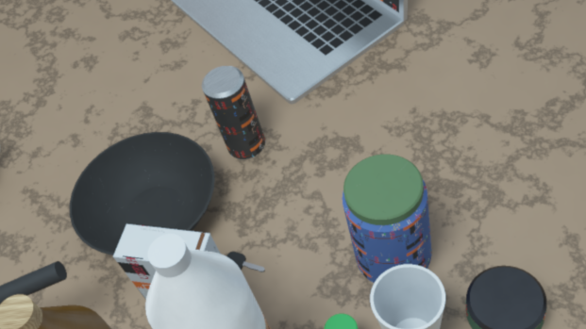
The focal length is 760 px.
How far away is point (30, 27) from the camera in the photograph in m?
1.28

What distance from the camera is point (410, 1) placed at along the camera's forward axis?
115.3 cm

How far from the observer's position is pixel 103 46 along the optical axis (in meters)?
1.22

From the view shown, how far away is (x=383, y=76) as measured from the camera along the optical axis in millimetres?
1072

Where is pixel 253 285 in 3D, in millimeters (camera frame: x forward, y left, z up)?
(912, 47, -145)

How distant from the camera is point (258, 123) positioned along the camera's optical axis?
3.277 ft

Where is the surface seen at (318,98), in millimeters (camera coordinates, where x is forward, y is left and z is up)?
(1070, -36, 93)

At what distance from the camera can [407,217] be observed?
76.7 cm

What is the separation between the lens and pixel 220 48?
3.828 ft

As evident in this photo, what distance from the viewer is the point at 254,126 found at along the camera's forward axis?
0.99 meters

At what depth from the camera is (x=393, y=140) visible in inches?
39.44

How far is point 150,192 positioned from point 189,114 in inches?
5.51

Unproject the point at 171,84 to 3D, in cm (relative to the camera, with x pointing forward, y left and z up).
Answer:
(114.0, 18.0, 11.9)

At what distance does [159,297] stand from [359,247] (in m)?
0.28

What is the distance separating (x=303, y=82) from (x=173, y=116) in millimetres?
194
